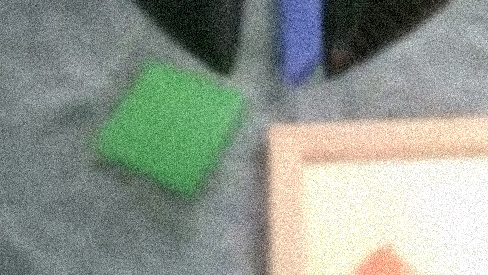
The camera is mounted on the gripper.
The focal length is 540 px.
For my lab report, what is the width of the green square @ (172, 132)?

3.6 cm

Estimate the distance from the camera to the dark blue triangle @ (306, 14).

18.1 cm

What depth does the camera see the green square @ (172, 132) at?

16.5 cm

